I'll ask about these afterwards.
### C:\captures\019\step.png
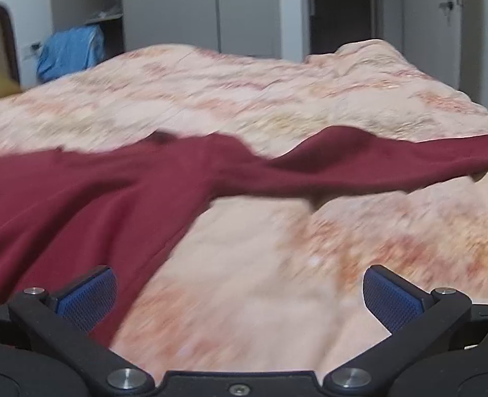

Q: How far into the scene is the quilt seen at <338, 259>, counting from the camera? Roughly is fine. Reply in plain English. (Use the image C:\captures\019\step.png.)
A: 32 centimeters from the camera.
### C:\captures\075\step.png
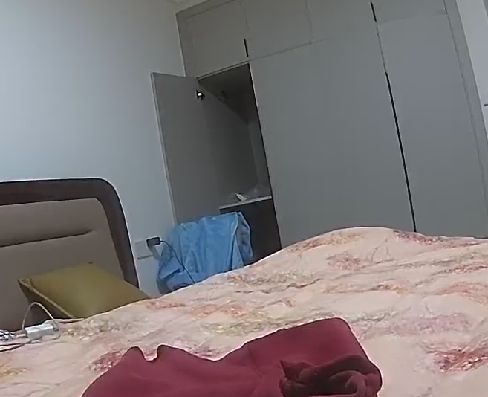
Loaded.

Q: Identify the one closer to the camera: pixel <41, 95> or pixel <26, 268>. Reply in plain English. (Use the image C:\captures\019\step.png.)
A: Pixel <26, 268>.
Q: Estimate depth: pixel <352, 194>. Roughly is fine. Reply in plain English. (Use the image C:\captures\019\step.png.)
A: Depth: 42 centimeters.
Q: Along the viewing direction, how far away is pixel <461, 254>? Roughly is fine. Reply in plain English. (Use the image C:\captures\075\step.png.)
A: Pixel <461, 254> sits about 142 centimeters away.
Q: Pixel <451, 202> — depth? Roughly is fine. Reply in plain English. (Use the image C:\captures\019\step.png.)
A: Its depth is about 37 centimeters.
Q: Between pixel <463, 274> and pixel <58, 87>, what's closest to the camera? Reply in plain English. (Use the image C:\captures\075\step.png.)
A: Pixel <463, 274> is closest.
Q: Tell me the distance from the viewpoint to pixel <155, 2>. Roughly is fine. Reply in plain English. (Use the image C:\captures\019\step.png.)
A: 278 centimeters.
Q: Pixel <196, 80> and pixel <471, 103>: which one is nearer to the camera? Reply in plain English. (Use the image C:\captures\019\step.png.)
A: pixel <471, 103>
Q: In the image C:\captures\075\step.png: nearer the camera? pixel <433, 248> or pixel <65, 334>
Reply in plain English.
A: That's pixel <65, 334>.
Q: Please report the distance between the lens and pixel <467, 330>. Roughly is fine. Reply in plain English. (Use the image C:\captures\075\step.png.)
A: The camera is 61 centimeters from pixel <467, 330>.
